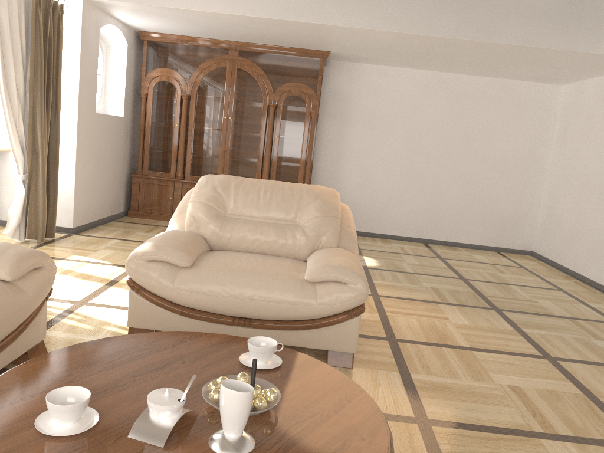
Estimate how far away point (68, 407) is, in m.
1.29
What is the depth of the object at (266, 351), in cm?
181.6
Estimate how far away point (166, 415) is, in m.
1.31
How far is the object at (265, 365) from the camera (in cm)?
182.3
